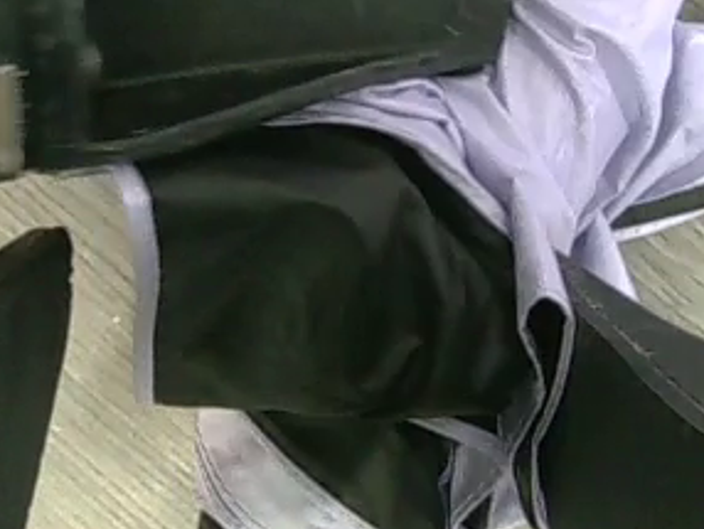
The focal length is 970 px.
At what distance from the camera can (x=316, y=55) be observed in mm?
127

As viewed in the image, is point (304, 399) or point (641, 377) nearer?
point (641, 377)

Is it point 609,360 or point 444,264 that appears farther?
point 444,264

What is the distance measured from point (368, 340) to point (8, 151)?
0.06 m

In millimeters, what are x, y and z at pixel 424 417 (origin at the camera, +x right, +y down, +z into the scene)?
(10, 21, 143)

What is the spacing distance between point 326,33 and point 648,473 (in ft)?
0.22

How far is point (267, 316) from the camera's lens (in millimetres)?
128

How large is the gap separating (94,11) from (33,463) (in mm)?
66

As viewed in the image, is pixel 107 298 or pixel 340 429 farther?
pixel 107 298

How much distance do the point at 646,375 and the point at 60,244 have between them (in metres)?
0.09

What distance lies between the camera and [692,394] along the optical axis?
0.299 feet

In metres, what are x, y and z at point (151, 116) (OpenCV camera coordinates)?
(-0.023, -0.017, 0.107)

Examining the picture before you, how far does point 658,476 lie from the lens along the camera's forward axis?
3.70 inches

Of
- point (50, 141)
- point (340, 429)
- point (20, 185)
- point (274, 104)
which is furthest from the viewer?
point (20, 185)

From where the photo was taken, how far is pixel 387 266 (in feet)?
0.43

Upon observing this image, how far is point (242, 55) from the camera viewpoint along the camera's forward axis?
0.12 meters

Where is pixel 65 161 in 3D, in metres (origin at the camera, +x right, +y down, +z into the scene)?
(-0.029, -0.010, 0.095)

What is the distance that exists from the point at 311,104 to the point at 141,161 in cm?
2.4

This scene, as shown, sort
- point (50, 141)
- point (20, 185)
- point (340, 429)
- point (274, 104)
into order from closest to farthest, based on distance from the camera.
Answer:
point (50, 141) → point (274, 104) → point (340, 429) → point (20, 185)

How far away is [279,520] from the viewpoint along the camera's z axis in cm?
15.7

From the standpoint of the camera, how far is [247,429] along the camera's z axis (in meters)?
0.15

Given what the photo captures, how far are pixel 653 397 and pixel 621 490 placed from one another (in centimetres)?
1.5

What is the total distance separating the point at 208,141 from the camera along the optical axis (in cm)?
12.4
